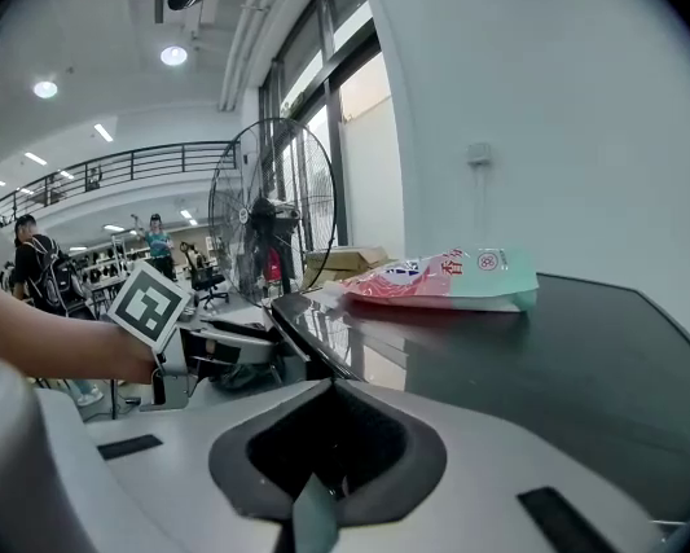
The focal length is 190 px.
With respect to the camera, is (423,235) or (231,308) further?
(231,308)

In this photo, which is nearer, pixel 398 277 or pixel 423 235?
pixel 398 277

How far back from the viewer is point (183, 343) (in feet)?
0.51

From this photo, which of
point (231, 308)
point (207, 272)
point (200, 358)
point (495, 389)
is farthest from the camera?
point (207, 272)

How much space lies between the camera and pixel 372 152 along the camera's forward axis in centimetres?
147.1

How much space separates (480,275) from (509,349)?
0.305 feet

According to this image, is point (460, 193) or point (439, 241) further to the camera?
point (439, 241)

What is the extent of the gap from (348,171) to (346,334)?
1.87 meters

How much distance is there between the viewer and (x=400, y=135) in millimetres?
835

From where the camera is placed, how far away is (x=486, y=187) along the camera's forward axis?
0.63 m

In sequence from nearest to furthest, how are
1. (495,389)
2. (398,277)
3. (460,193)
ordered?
1. (495,389)
2. (398,277)
3. (460,193)

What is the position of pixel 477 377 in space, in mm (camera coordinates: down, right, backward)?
(68, 92, -112)

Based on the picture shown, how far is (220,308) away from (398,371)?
10.854 ft

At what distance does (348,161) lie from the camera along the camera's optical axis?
1709 mm

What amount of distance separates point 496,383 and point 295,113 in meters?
2.98

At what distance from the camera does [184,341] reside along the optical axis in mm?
158

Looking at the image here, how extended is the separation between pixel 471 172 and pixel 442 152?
0.16 meters

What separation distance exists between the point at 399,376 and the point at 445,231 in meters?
0.83

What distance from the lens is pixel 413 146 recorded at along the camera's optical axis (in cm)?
81.1

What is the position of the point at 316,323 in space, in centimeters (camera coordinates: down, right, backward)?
(5.4, -3.3, -22.3)

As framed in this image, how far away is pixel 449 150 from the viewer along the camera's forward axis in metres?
0.70

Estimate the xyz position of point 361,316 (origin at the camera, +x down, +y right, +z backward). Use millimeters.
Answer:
(50, 21, -241)

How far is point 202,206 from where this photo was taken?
423.5 cm
